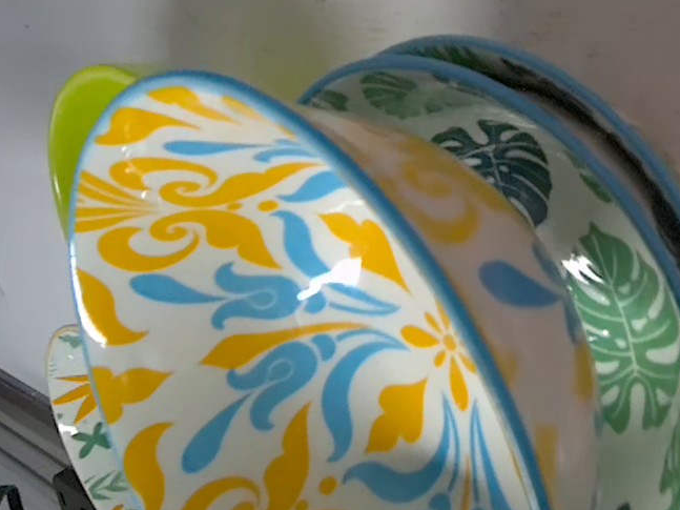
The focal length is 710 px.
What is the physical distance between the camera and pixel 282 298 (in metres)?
0.172

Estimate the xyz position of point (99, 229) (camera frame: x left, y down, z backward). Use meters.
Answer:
(0.043, -0.006, -0.158)

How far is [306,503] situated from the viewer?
0.163m

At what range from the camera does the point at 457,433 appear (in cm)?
16.1

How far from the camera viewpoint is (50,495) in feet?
2.007

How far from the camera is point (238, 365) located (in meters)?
0.171

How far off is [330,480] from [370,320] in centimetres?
3.2

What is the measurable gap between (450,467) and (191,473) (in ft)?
0.174

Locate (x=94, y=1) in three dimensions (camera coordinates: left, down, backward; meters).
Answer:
(0.103, -0.107, -0.349)

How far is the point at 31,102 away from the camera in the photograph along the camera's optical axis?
43.1 cm

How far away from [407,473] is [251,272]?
0.174 ft

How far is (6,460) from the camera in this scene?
2.258 feet

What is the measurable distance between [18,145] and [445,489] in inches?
14.78

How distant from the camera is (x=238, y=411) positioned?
0.558 feet

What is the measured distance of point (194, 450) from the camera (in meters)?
0.169

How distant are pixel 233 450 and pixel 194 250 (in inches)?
1.59

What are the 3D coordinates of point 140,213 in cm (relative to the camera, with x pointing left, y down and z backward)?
(3.6, -0.9, -15.7)
